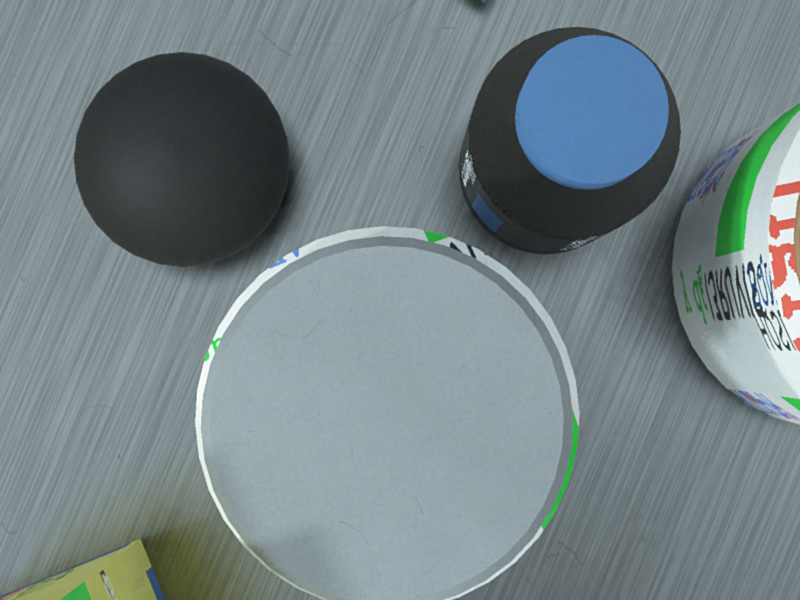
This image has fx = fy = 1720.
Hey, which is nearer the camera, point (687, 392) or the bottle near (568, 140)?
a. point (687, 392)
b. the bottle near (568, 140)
b.
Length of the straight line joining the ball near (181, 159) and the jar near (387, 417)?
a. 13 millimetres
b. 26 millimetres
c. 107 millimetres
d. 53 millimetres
c.
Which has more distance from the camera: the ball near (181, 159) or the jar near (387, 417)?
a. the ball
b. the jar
a.
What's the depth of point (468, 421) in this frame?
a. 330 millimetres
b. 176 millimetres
a.
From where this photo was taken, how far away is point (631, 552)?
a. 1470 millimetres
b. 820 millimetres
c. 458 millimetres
c.
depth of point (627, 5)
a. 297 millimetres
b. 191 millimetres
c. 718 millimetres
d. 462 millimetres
d.
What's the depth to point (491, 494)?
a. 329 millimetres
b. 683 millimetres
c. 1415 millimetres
a.
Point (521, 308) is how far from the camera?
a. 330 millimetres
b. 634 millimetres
a.
